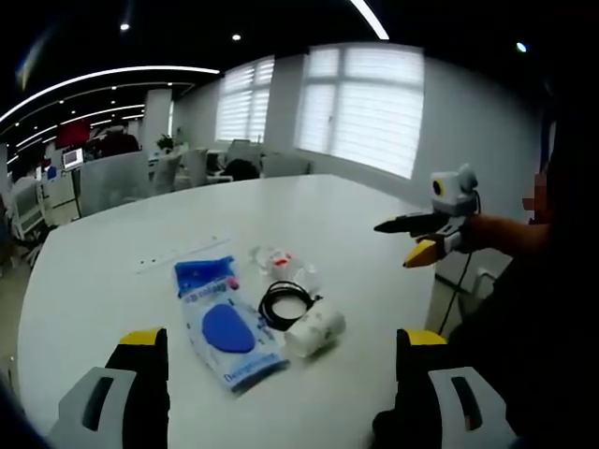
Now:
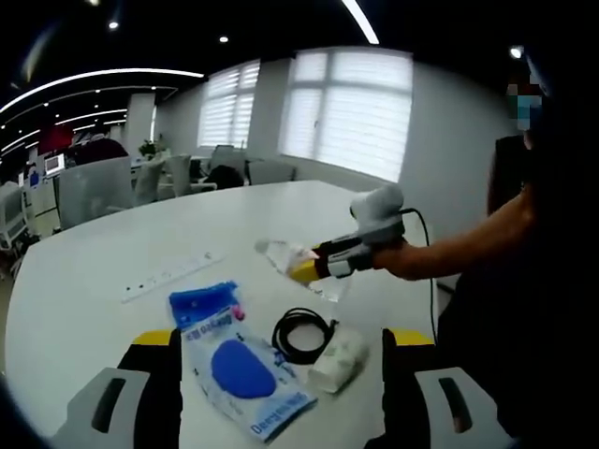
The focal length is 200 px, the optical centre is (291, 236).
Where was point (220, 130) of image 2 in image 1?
[237, 125]
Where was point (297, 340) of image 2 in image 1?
[280, 309]
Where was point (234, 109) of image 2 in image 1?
[250, 105]
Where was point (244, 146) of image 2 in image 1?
[261, 140]
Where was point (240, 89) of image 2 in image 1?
[255, 85]
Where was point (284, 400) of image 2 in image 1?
[259, 357]
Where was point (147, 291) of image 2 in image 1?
[158, 264]
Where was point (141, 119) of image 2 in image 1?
[159, 114]
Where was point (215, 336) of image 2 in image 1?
[210, 300]
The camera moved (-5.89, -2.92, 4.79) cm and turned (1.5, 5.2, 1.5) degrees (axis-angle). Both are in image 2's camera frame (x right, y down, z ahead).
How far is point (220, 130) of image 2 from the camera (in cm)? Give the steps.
Match in image 1: (237, 125)
Lens distortion: too large to triangulate
Depth: about 360.6 cm
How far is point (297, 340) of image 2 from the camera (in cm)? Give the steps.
Match in image 1: (280, 309)
Lens distortion: too large to triangulate
Depth: about 32.0 cm
